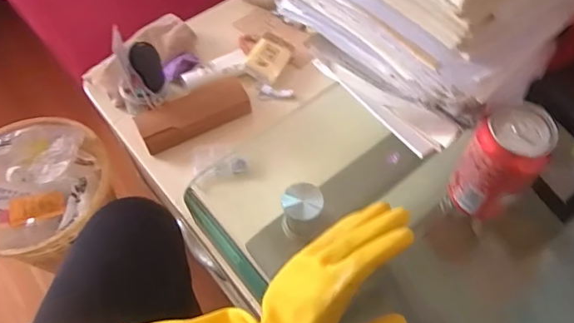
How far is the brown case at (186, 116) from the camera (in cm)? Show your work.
Endpoints: (140, 136), (245, 90)
Physical size: about 16.3 cm
Apparent size = sqrt((245 - 140)^2 + (136 - 90)^2) = 115 px
Focal length: about 470 px
Distance from the camera = focal length * physical size / apparent size = 470 * 16.3 / 115 = 66.6 cm
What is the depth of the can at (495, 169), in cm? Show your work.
Endpoints: (534, 104), (472, 220)
Physical size: about 11.8 cm
Apparent size = sqrt((534 - 472)^2 + (220 - 104)^2) = 132 px
Distance from the camera = focal length * physical size / apparent size = 470 * 11.8 / 132 = 42.0 cm
